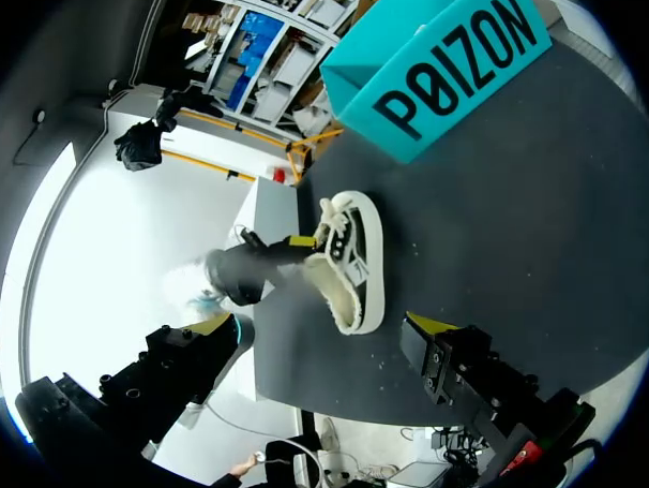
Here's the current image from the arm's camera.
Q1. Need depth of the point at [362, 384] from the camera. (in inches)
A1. 13.0 inches or so.

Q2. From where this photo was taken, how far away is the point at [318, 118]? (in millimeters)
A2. It's about 2275 millimeters away.

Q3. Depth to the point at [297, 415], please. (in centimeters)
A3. It's 142.2 centimeters away.

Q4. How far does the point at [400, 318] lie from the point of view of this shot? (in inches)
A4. Approximately 12.3 inches.

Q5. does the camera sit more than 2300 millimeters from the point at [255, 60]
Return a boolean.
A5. False

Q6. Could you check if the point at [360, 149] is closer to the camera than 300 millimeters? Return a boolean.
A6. False

